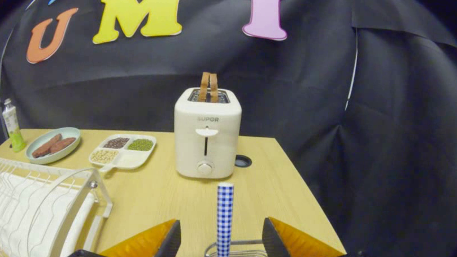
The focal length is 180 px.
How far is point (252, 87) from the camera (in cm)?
59.9
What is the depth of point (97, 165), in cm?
34.8
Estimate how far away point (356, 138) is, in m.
0.61
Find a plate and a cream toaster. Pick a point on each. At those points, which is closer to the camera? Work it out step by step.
Plate: pixel (70, 132), depth: about 45.5 cm
Cream toaster: pixel (205, 120), depth: about 29.3 cm
Depths: 29.3 < 45.5
Closer to the camera: cream toaster
